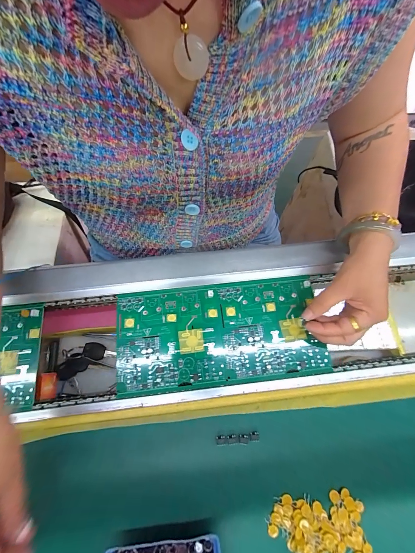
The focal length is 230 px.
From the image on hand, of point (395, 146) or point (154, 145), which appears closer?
point (154, 145)

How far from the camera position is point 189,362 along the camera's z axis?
286mm

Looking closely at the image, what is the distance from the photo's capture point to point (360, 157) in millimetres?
308

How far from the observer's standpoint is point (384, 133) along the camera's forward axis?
297 millimetres

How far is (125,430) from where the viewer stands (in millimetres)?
293

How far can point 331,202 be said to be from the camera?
2.269 feet

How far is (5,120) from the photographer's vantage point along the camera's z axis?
0.177 meters

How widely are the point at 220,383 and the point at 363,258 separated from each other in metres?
0.214

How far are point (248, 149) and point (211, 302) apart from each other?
0.598 ft

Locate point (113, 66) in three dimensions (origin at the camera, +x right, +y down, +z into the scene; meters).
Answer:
(-0.059, -0.132, 0.146)

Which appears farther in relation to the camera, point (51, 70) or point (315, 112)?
point (315, 112)

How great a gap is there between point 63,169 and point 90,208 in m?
0.058

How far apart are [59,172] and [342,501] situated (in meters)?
0.427

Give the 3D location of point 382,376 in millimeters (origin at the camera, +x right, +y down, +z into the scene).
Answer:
(207, 118, 276)

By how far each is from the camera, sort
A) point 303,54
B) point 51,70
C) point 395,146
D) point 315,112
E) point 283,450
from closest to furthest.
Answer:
1. point 51,70
2. point 303,54
3. point 315,112
4. point 283,450
5. point 395,146

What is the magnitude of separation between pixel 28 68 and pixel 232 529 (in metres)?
0.410

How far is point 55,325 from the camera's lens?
37.4 cm

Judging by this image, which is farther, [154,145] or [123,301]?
[123,301]

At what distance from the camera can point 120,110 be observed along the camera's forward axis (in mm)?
183

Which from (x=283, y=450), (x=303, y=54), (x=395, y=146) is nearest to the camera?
(x=303, y=54)

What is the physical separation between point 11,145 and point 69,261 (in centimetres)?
47.1

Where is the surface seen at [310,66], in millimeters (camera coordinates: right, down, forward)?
(80, -164, 182)

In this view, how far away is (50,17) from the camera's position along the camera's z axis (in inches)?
5.61
